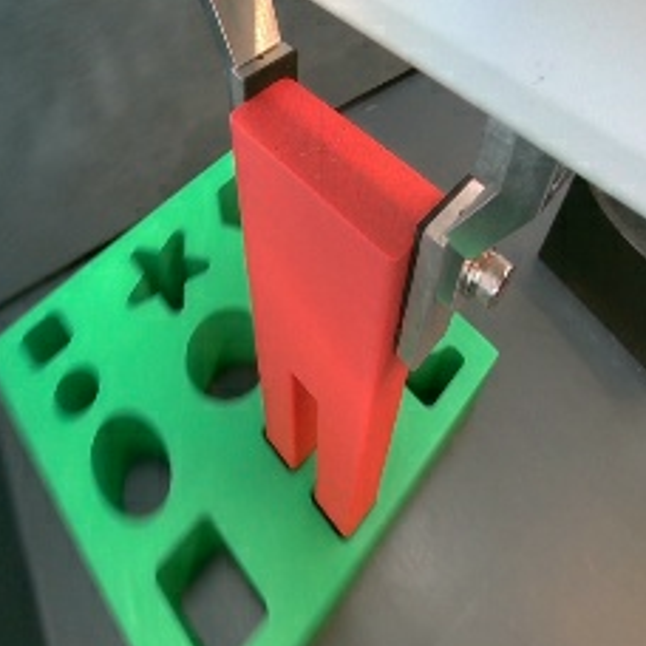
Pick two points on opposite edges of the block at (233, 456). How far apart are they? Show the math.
Actual span ≈ 24.2 cm
Endpoints: (29, 313), (370, 553)
Span in the image = √((370 − 29)² + (553 − 313)²) = 417 px
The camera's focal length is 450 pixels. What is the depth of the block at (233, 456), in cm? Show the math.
Distance = focal length × actual span ÷ span in the image = 450 × 24.2 ÷ 417 = 26.1 cm
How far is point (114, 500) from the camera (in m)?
0.269
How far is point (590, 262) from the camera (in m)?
0.331
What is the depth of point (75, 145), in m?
0.355
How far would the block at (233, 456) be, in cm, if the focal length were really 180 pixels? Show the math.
Distance = focal length × actual span ÷ span in the image = 180 × 24.2 ÷ 417 = 10.4 cm
